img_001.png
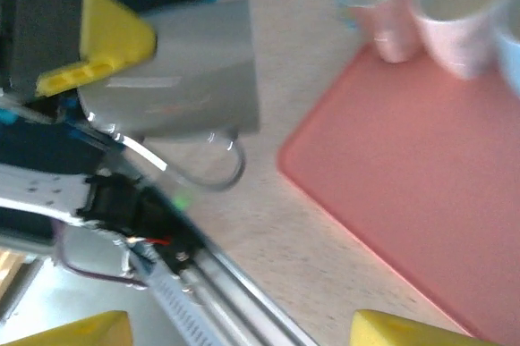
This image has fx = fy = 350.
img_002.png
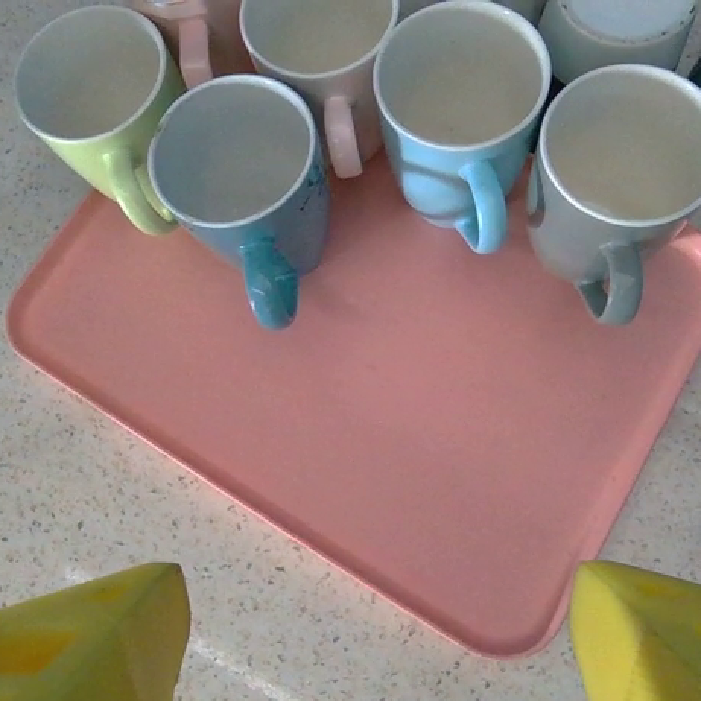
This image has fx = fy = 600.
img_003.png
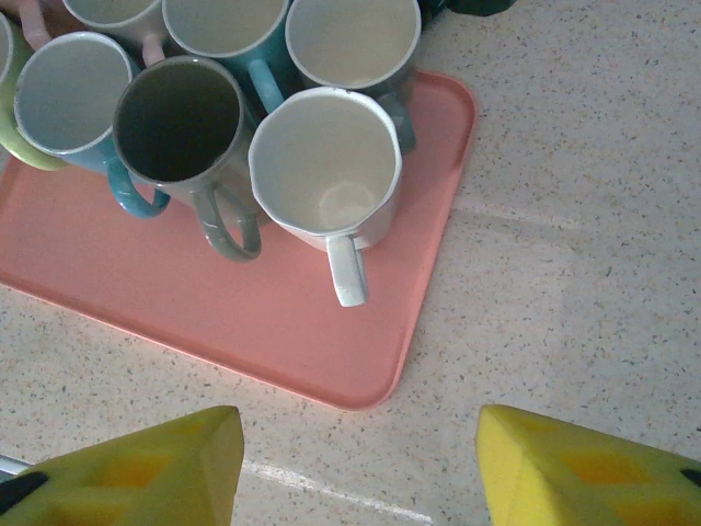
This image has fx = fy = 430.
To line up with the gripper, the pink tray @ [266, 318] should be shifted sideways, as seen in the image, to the right.
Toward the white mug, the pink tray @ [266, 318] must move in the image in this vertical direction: up.
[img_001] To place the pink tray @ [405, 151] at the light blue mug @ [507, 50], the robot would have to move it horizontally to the right in the image.
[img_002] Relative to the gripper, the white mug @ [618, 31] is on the right.
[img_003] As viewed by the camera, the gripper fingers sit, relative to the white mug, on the right.
